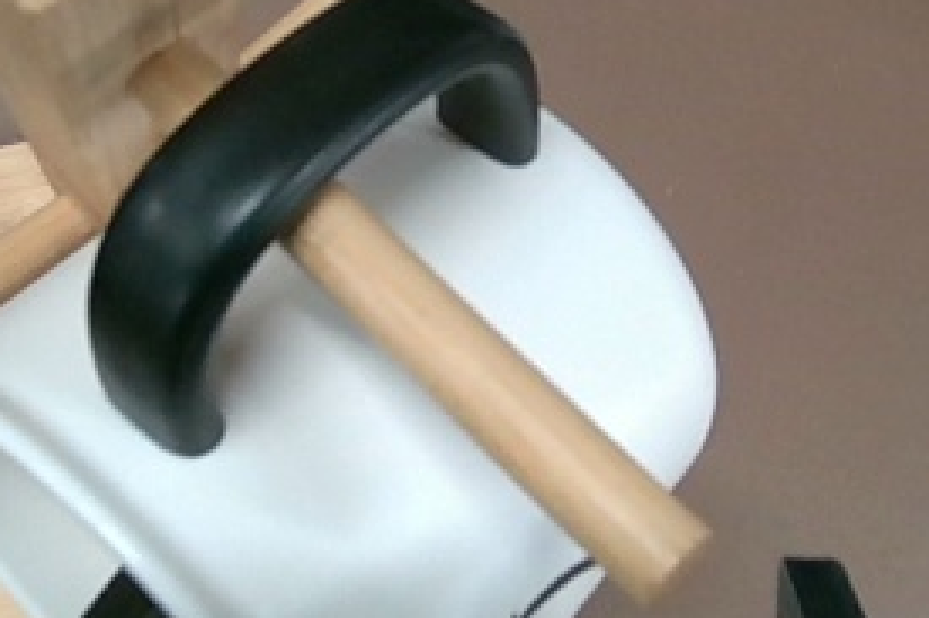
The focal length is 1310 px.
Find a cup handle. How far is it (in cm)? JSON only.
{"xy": [407, 42], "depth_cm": 14.4}
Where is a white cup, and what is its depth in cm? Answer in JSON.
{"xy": [356, 569], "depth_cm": 15.1}
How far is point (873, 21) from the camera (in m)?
0.537
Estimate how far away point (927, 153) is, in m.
0.526
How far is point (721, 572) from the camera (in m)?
0.460
